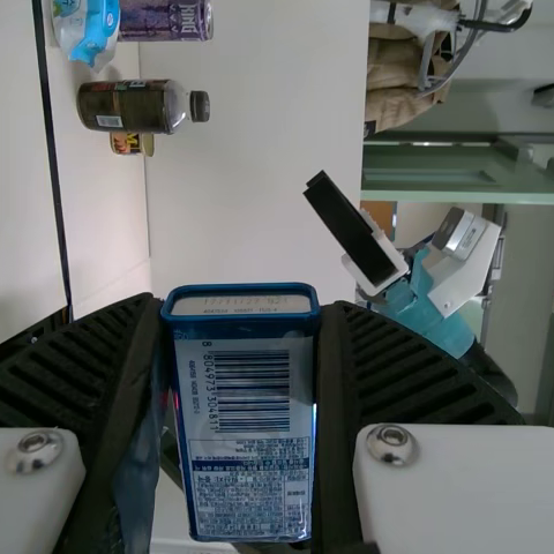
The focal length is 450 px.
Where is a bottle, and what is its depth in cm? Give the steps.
Position in the image: (140, 106)
Edges: (77, 106), (209, 106)
Size in pixels = 209 - 77 = 132 px
Actual size ≈ 16.9 cm
Depth = focal length * actual size / size in pixels = 450 * 16.9 / 132 = 57.6 cm
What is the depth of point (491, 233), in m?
0.39
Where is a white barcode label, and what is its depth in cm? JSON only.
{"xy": [111, 121], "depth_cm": 58.6}
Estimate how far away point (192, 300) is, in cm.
11.8
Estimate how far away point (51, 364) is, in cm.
9.2
